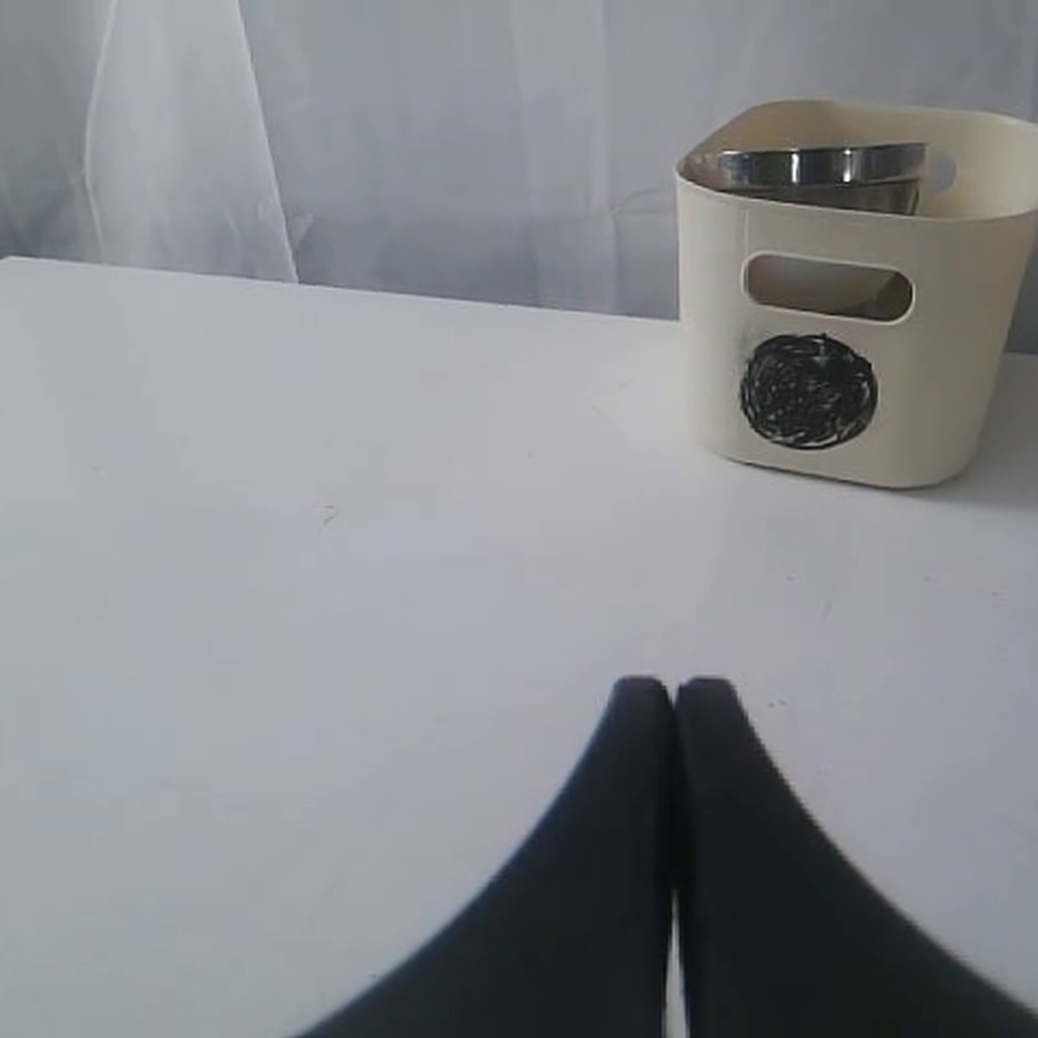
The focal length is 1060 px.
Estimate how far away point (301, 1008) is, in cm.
28.2
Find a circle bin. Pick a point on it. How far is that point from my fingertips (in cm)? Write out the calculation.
Where the fingertips would meet: at (672, 755), depth ≈ 12.0 cm
Circle bin: at (859, 301), depth ≈ 48.7 cm
Forward = object depth - fingertip depth = 48.7 - 12.0 = 36.7 cm
Right of the fingertips ≈ 9.0 cm
Down from the fingertips ≈ -10.9 cm
Distance = √(forward² + right² + down²) = √(36.7² + 9.0² + (-10.9)²) = 39.3 cm
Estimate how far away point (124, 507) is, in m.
0.505
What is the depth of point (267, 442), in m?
0.568
